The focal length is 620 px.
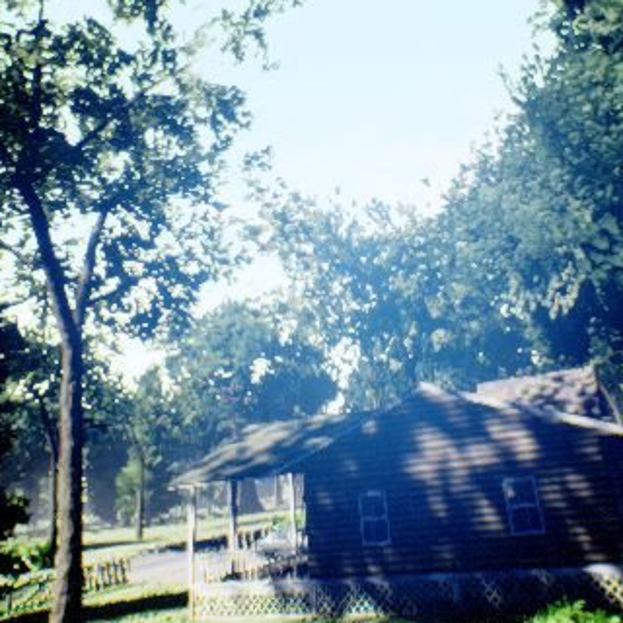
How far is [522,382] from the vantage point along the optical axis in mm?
62350

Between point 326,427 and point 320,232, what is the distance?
19076mm

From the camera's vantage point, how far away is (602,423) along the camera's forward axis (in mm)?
18753

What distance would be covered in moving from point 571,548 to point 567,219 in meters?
12.4

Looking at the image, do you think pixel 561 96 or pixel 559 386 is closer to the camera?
pixel 561 96

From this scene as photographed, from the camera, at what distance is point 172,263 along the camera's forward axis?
2492cm

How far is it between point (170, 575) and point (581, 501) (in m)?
27.2

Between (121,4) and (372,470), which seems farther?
(372,470)

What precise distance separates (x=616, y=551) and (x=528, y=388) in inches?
1743

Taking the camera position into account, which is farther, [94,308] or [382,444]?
[94,308]

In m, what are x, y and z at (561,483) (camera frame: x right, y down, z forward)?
(7.68, 5.03, 19.66)

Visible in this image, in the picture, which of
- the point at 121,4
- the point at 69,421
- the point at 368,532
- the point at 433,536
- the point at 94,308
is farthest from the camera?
the point at 368,532

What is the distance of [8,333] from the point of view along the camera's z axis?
97.6ft

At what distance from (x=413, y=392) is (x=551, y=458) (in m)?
4.76

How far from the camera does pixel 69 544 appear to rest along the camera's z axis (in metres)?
18.0

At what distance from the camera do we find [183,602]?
29078 mm

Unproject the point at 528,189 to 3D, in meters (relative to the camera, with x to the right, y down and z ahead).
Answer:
(9.54, -5.38, 26.02)

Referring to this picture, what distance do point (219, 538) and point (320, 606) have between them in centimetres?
4272

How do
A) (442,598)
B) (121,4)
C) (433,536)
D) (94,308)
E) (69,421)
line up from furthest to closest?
(94,308) → (442,598) → (433,536) → (69,421) → (121,4)

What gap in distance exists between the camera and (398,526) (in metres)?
22.0

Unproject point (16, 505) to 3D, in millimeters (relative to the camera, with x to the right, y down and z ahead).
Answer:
(-11968, 7541, 28778)

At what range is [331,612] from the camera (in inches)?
889

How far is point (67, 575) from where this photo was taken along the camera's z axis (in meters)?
17.8
